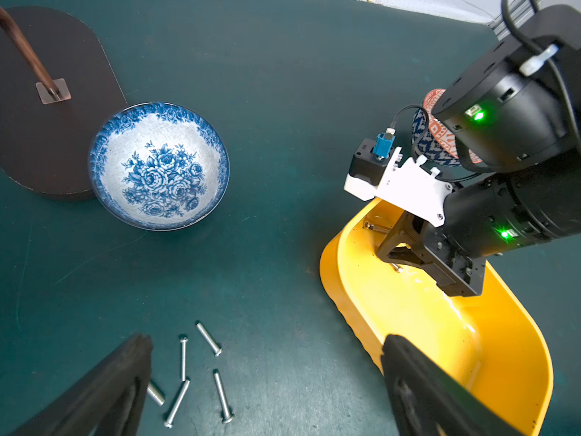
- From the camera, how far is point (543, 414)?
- about 257 mm
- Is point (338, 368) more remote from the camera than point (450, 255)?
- yes
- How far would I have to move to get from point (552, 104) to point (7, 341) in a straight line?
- about 404 mm
